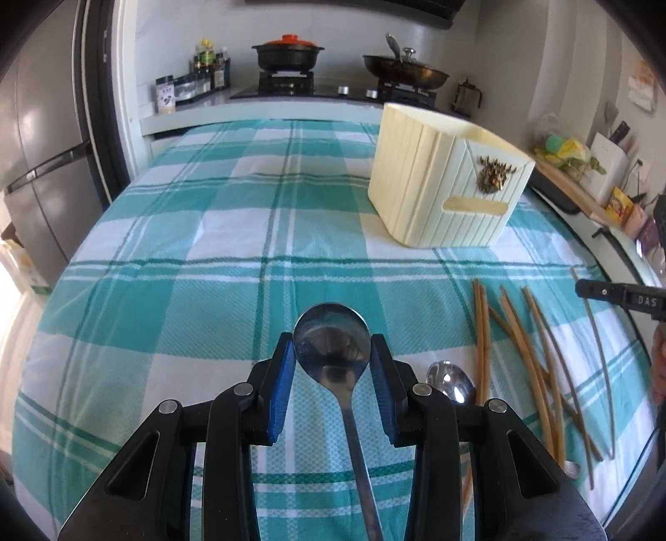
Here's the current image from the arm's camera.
the glossy polished metal spoon seen at (x=332, y=336) depth (cm) = 11.1
farther item, the surface at (x=529, y=391) vs the brassy metal ornament seen at (x=494, y=173) = brassy metal ornament seen at (x=494, y=173)
lens-to-surface at (x=320, y=485) distance (cm) = 10.8
foreground pick, the woven checked cloth seen at (x=208, y=249) vs the surface at (x=219, y=351) = surface at (x=219, y=351)
the ribbed cream plastic holder seen at (x=441, y=182)-the surface at (x=239, y=156) closer to camera = ribbed cream plastic holder seen at (x=441, y=182)
deeper object, the surface at (x=283, y=271) vs the surface at (x=410, y=472) = surface at (x=283, y=271)
